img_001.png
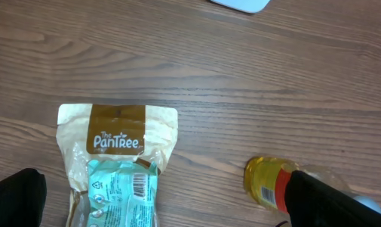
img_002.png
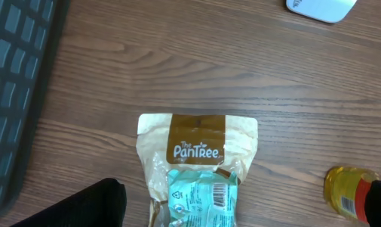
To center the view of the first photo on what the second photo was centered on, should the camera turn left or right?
left
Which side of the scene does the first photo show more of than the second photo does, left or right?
right
